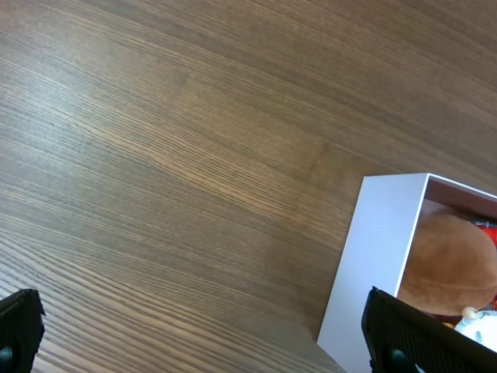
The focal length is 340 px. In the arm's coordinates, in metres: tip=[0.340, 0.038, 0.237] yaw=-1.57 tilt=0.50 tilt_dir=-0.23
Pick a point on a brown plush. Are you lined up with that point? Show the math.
Brown plush: at (450, 280)
Spot straight below the gripper: (173, 227)
Gap right in the image: about 0.242 m
Gap up in the image: about -0.042 m
Image right, in the arm's axes = (cos(yaw), sin(yaw)) = (cos(-1.57), sin(-1.57)) = (0.001, -1.000)
Image up, in the arm's axes = (-sin(yaw), cos(yaw)) = (1.000, 0.001)
Move = gap right * image right + gap up * image up = 0.242 * (0.001, -1.000) + (-0.042) * (1.000, 0.001) = (-0.042, -0.242) m
Target = tip + move = (0.340, 0.038) + (-0.042, -0.242) = (0.298, -0.204) m
Length of the move = sqrt((-0.042)^2 + (-0.242)^2) = 0.246 m
Lined up (within 0.02 m)? 0.246 >= 0.02, so no
